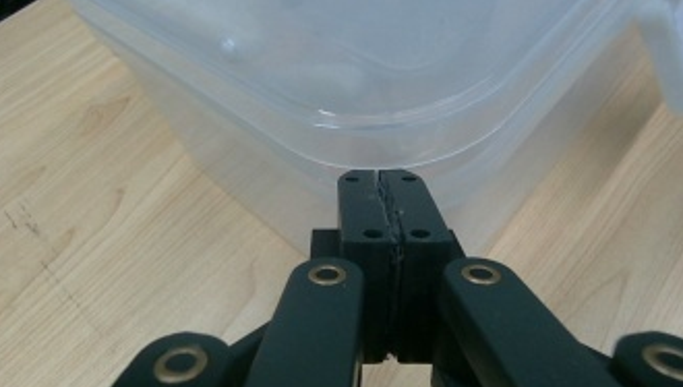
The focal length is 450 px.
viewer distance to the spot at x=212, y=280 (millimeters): 213
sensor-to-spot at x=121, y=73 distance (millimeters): 316
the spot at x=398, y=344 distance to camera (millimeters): 90
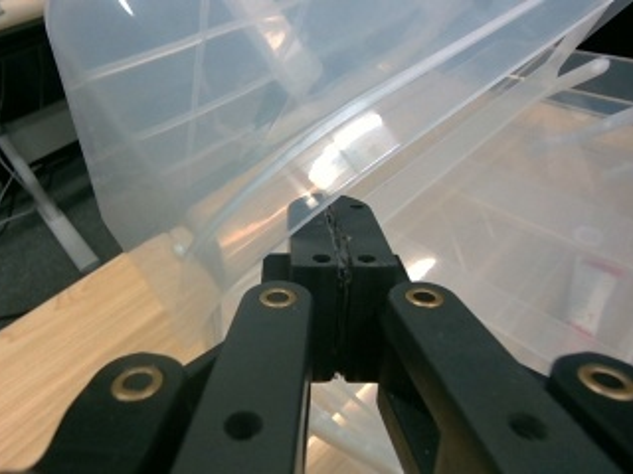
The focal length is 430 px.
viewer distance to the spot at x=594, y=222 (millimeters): 405
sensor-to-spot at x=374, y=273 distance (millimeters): 88
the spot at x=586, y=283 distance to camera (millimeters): 361
